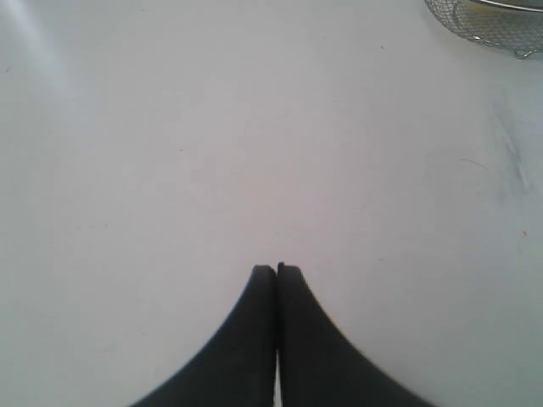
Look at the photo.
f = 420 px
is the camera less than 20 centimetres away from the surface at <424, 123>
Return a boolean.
False
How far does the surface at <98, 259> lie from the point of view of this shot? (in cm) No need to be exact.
Maybe 26 centimetres.
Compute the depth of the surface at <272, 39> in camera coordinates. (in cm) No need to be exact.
41 centimetres.
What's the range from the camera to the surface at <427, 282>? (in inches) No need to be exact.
9 inches, roughly.
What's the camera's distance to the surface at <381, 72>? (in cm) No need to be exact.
Maybe 36 centimetres.
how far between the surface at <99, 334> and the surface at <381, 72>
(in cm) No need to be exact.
That's roughly 29 centimetres.
